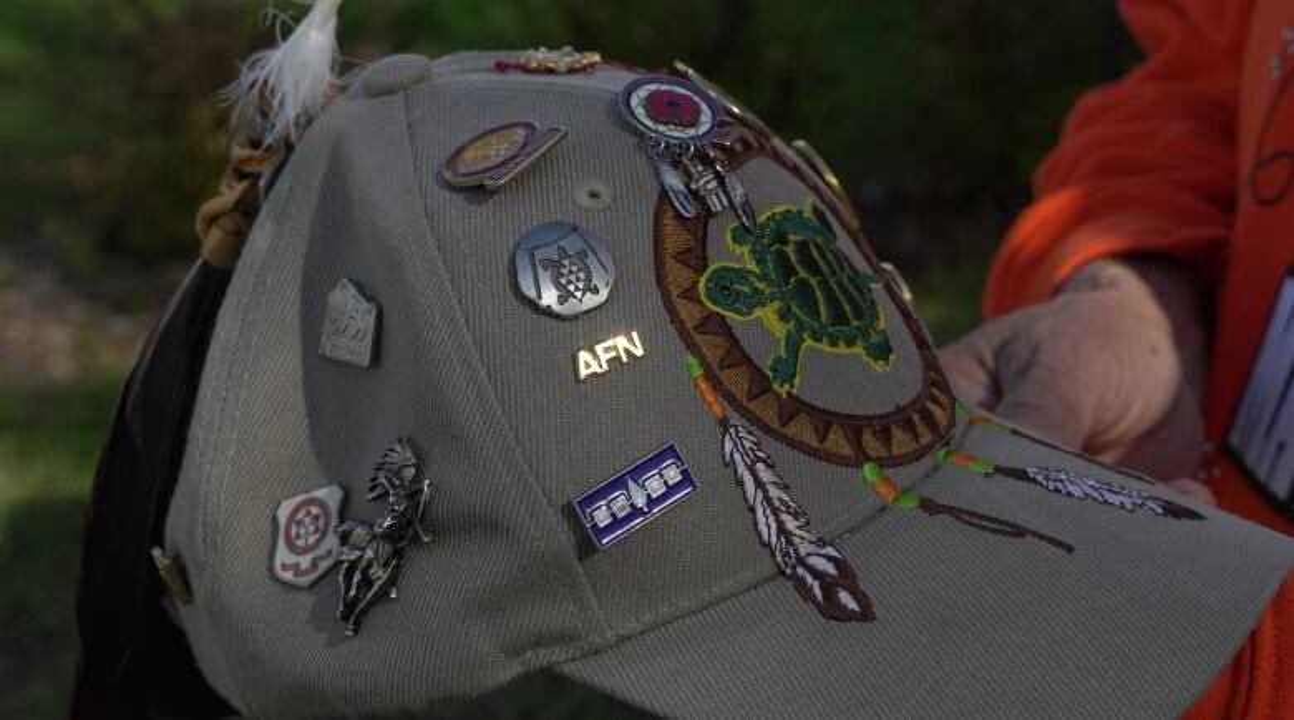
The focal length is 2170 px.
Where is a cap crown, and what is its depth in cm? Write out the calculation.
Position in the image: (513, 392)
Opposite edges: (175, 505), (878, 272)
Size in the image = sqrt((878 - 175)^2 + (505 - 272)^2) = 741 px
Real size ≈ 16.7 cm
Distance = focal length * real size / size in the image = 2170 * 16.7 / 741 = 48.9 cm
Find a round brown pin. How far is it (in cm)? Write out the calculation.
Position in the image: (498, 155)
Opposite edges: (445, 176), (564, 128)
Size in the image = sqrt((564 - 445)^2 + (176 - 128)^2) = 128 px
Real size ≈ 2.9 cm
Distance = focal length * real size / size in the image = 2170 * 2.9 / 128 = 49.2 cm
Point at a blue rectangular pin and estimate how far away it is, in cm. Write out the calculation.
Position in the image: (634, 496)
Opposite edges: (584, 526), (685, 465)
Size in the image = sqrt((685 - 584)^2 + (526 - 465)^2) = 118 px
Real size ≈ 2.6 cm
Distance = focal length * real size / size in the image = 2170 * 2.6 / 118 = 47.8 cm
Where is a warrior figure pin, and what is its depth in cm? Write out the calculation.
Position in the image: (382, 535)
Opposite edges: (347, 634), (412, 443)
Size in the image = sqrt((412 - 347)^2 + (634 - 443)^2) = 202 px
Real size ≈ 4.5 cm
Distance = focal length * real size / size in the image = 2170 * 4.5 / 202 = 48.3 cm
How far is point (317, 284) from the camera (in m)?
0.51
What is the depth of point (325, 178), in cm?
50.9
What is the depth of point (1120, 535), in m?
0.51
